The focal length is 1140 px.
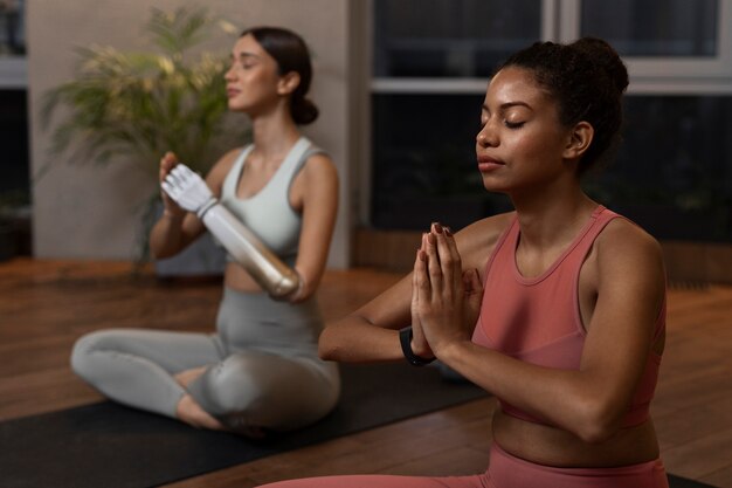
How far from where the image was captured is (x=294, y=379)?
271 centimetres

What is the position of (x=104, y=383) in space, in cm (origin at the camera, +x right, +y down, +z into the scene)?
(-68, 36, 297)

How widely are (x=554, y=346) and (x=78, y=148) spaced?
4.52 m

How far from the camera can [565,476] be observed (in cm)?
144

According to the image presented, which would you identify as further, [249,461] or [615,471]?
[249,461]

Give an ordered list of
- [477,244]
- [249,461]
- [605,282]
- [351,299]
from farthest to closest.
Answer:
[351,299] → [249,461] → [477,244] → [605,282]

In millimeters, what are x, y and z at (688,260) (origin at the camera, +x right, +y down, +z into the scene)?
(1452, 74, 5125)

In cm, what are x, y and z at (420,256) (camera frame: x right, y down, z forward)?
(7, 2, 137)

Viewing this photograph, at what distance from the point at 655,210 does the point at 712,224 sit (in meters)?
0.26

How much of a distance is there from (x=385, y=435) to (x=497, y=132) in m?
1.45

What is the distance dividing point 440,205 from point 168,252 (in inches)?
109

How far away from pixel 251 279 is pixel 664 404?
1.17 meters

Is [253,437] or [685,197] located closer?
[253,437]

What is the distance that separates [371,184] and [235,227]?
319 centimetres

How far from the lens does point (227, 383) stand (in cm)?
264

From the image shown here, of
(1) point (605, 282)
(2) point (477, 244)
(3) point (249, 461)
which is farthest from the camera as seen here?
(3) point (249, 461)

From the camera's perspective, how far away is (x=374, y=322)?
1.67m

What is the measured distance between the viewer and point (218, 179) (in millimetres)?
3010

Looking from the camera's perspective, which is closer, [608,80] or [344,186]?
[608,80]

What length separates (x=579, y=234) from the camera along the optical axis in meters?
1.48

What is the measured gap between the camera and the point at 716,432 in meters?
2.80

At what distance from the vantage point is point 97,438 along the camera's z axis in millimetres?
2721

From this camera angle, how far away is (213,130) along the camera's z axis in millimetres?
5207
